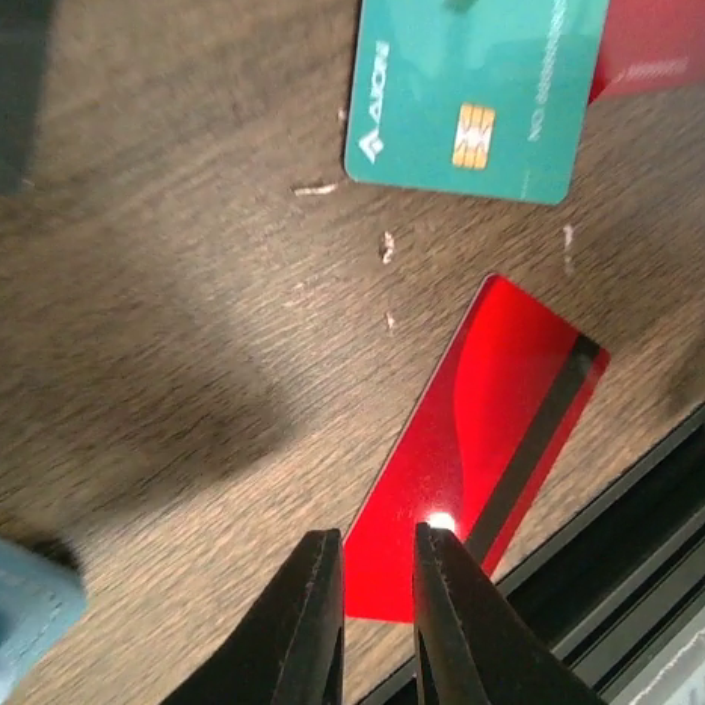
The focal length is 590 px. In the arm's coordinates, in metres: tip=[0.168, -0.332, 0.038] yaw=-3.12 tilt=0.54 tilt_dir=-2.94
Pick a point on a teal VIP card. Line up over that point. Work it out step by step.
Teal VIP card: at (476, 70)
Where the gripper would land: (304, 478)
Error right in the image ≈ 0.038 m
Error up in the image ≈ 0.076 m
Image right, in the arm's axes = (cos(yaw), sin(yaw)) = (cos(-3.12), sin(-3.12)) = (-1.000, -0.022)
Image up, in the arm's axes = (-sin(yaw), cos(yaw)) = (0.022, -1.000)
Move = error right * image right + error up * image up = 0.038 * (-1.000, -0.022) + 0.076 * (0.022, -1.000) = (-0.036, -0.077) m
Target = tip + move = (0.168, -0.332) + (-0.036, -0.077) = (0.132, -0.409) m
Length of the move = sqrt((-0.036)^2 + (-0.077)^2) = 0.085 m
Already lined up (within 0.02 m)? 0.085 >= 0.02, so no
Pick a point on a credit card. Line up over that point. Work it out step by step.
Credit card: at (506, 396)
Where the gripper would land: (304, 478)
Error right in the image ≈ 0.053 m
Error up in the image ≈ 0.006 m
Image right, in the arm's axes = (cos(yaw), sin(yaw)) = (cos(-3.12), sin(-3.12)) = (-1.000, -0.022)
Image up, in the arm's axes = (-sin(yaw), cos(yaw)) = (0.022, -1.000)
Move = error right * image right + error up * image up = 0.053 * (-1.000, -0.022) + 0.006 * (0.022, -1.000) = (-0.053, -0.007) m
Target = tip + move = (0.168, -0.332) + (-0.053, -0.007) = (0.115, -0.339) m
Length of the move = sqrt((-0.053)^2 + (-0.007)^2) = 0.053 m
Already lined up (within 0.02 m)? 0.053 >= 0.02, so no
